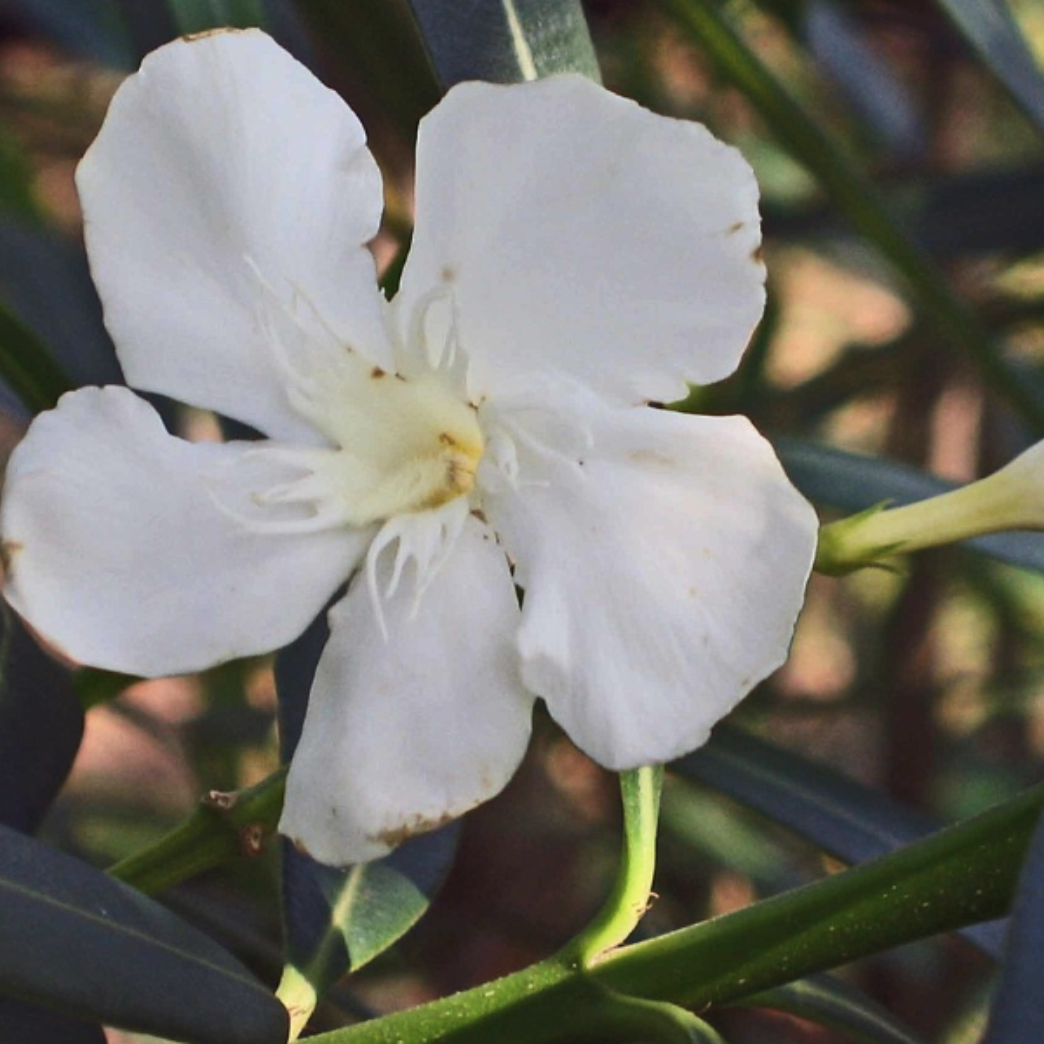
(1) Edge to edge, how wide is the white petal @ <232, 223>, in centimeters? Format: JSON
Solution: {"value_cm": 1.5}
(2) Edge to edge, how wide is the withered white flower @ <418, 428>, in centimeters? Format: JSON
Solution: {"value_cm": 4.2}
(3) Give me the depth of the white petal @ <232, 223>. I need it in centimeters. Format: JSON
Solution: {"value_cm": 12.7}
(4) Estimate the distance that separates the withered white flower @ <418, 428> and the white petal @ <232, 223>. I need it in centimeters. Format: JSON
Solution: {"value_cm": 1.5}
